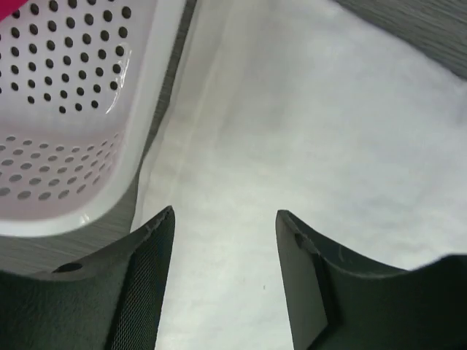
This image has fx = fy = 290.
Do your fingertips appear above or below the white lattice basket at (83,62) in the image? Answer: below
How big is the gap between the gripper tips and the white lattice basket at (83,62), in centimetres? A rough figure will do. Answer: 15
